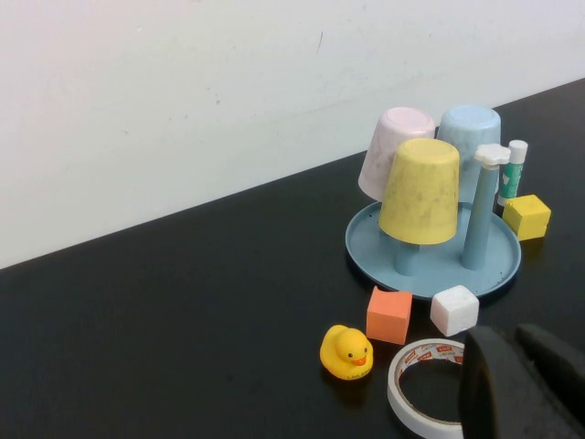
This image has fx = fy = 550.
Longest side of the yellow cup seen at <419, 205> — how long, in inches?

About 4.0 inches.

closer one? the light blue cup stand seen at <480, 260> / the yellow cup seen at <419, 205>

The yellow cup.

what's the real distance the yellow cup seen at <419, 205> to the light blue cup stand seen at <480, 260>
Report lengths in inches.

About 5.4 inches.

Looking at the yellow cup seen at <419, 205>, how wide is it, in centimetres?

About 6.8 centimetres.

